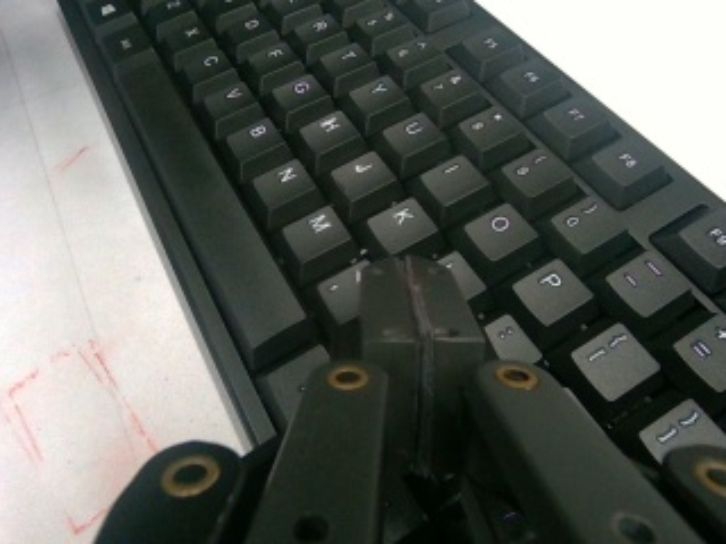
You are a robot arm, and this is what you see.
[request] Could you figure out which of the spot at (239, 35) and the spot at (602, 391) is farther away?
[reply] the spot at (239, 35)
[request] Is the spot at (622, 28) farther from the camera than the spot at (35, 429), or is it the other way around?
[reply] the spot at (622, 28)
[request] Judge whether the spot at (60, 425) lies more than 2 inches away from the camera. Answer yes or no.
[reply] yes
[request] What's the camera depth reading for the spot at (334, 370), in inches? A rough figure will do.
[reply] about 3 inches
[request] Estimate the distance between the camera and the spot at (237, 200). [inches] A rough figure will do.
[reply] about 5 inches
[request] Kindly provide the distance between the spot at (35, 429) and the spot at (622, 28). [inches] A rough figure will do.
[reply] about 9 inches
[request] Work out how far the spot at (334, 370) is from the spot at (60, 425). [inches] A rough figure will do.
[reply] about 4 inches
